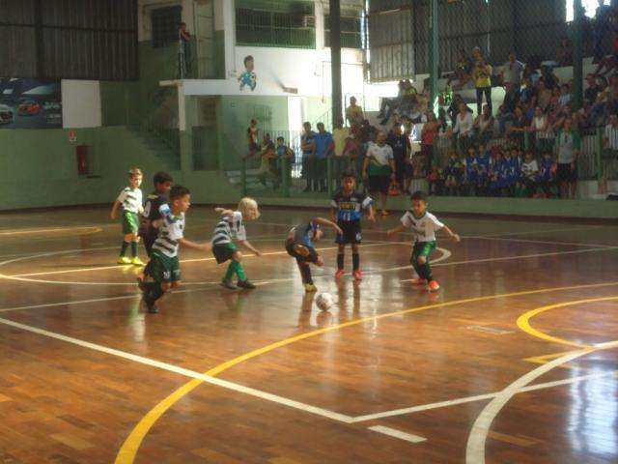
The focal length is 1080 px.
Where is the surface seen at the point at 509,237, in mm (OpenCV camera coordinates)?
(4135, 110, 22234)

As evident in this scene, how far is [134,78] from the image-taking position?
41.0 m

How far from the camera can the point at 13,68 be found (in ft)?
124

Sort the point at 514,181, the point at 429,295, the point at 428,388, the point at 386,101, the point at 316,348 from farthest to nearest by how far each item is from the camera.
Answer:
the point at 386,101, the point at 514,181, the point at 429,295, the point at 316,348, the point at 428,388

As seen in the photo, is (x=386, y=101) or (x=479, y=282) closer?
(x=479, y=282)

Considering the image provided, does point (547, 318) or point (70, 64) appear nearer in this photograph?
point (547, 318)

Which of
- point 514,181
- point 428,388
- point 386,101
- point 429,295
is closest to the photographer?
point 428,388

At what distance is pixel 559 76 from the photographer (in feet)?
102

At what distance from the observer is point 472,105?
1273 inches

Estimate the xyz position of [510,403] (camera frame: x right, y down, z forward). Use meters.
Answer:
(1.55, 1.32, 8.31)

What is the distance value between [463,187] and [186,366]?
19896 millimetres

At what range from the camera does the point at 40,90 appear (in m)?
38.4

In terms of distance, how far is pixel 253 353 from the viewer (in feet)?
35.0

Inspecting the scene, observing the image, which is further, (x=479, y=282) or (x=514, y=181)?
(x=514, y=181)

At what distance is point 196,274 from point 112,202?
24187 millimetres

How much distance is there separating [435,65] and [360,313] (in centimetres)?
2070

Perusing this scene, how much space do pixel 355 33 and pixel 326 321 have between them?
31.3 metres

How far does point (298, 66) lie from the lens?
132ft

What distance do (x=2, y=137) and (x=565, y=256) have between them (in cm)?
2515

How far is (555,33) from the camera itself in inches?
1312

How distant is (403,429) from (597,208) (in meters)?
19.5

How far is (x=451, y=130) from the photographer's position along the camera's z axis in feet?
97.8

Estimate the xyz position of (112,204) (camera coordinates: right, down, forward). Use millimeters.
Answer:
(-7335, -1027, 40219)
